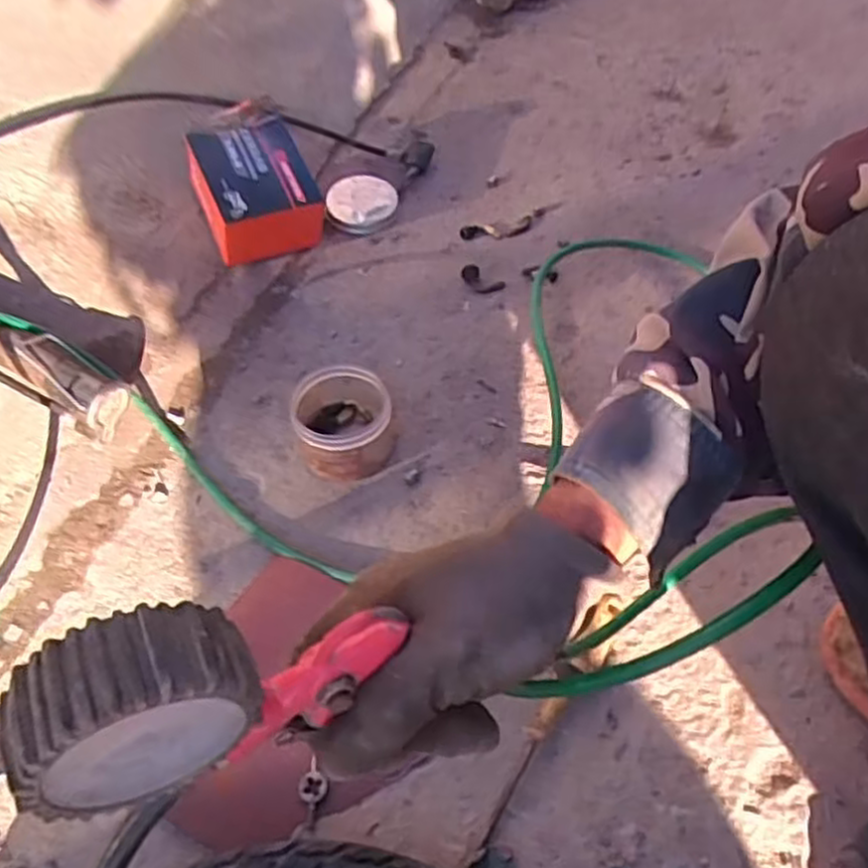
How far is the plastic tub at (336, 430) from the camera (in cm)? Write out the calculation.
Edge pixels: (344, 365), (344, 482)
Actual span ≈ 10.2 cm
Span in the image = 482 - 365 = 117 px
Focal length ≈ 760 px
Distance from the camera = focal length · actual span / span in the image = 760 · 10.2 / 117 = 66.3 cm
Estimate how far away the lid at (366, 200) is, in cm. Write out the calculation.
Edge pixels: (324, 203), (398, 203)
Actual span ≈ 8.3 cm
Span in the image = 398 - 324 = 74 px
Distance from the camera = focal length · actual span / span in the image = 760 · 8.3 / 74 = 85.2 cm
